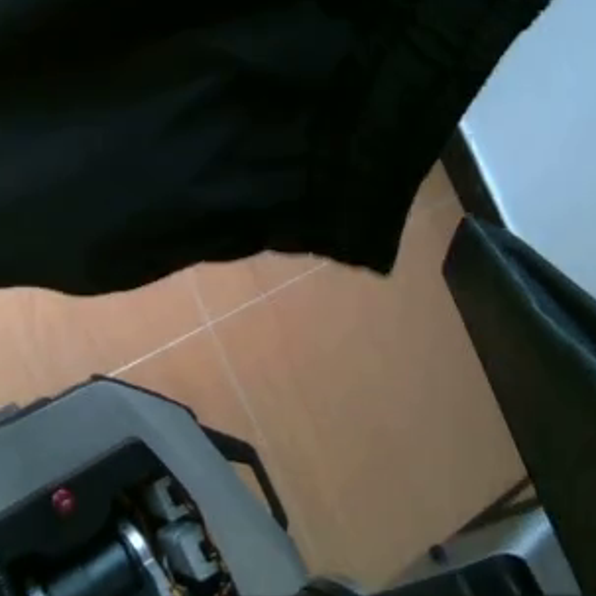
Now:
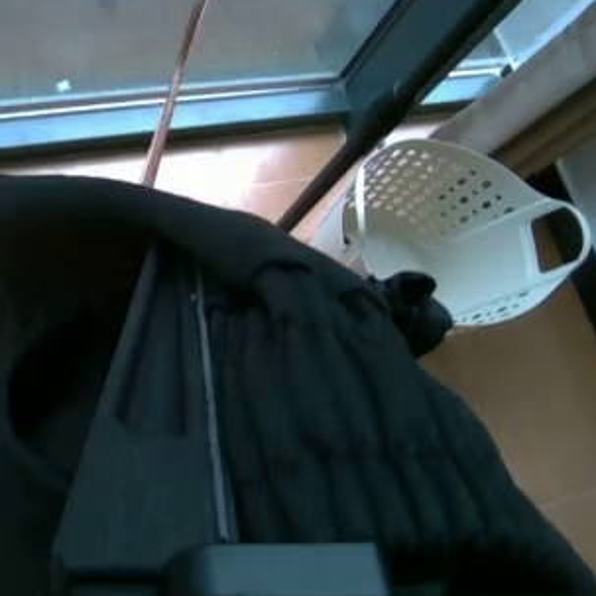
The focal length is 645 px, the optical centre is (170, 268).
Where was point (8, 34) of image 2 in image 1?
out of view
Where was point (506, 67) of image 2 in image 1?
out of view
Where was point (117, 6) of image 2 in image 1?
out of view
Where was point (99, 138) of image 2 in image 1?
out of view
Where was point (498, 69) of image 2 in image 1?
out of view
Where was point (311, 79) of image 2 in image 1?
out of view
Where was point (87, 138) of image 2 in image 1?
out of view
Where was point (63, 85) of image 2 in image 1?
out of view
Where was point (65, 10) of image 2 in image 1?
out of view
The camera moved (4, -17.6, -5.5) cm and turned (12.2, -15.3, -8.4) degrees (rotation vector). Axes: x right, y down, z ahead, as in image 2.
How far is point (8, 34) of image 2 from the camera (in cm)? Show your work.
Match in image 1: out of view, so can't triangulate
Estimated depth ~ 118.1 cm
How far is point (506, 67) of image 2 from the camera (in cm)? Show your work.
Match in image 1: out of view, so can't triangulate
Estimated depth ~ 173.3 cm
